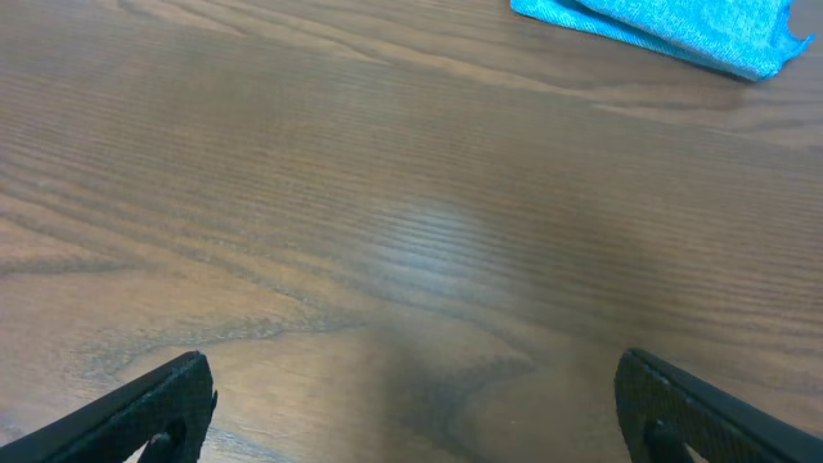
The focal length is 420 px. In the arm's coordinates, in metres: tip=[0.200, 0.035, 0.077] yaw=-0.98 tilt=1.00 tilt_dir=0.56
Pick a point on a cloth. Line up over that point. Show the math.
Cloth: at (729, 36)
Spot straight below the gripper: (395, 433)
Gap right in the image ~ 0.231 m
Gap up in the image ~ 0.256 m
Image right, in the arm's axes = (cos(yaw), sin(yaw)) = (cos(-0.98), sin(-0.98)) = (0.557, -0.830)
Image up, in the arm's axes = (-sin(yaw), cos(yaw)) = (0.830, 0.557)
Move = gap right * image right + gap up * image up = 0.231 * (0.557, -0.830) + 0.256 * (0.830, 0.557) = (0.341, -0.049) m
New position = tip + move = (0.200, 0.035) + (0.341, -0.049) = (0.541, -0.014) m
Distance to move = sqrt(0.341**2 + (-0.049)**2) = 0.345 m
Lined up before moving (within 0.02 m)? 0.345 >= 0.02, so no
